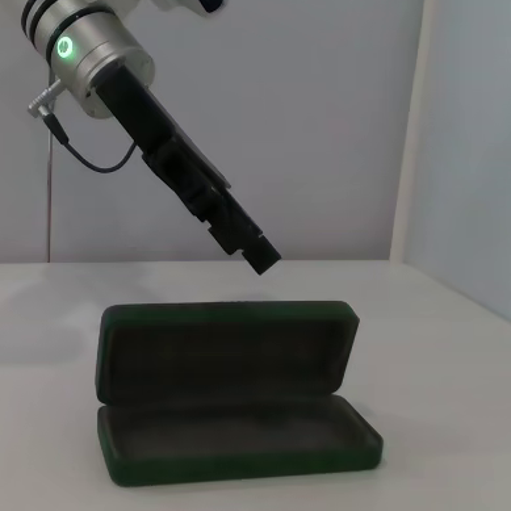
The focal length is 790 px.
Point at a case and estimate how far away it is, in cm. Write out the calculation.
Pixel: (214, 392)
Edges: (231, 303), (242, 477)
Size in the image = √((242 − 231)² + (477 − 303)²) = 174 px
True size ≈ 10.4 cm
Depth = focal length × true size / size in the image = 790 × 10.4 / 174 = 47.2 cm
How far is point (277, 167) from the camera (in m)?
0.857
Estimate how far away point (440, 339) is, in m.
0.677
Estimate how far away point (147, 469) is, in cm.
44.3
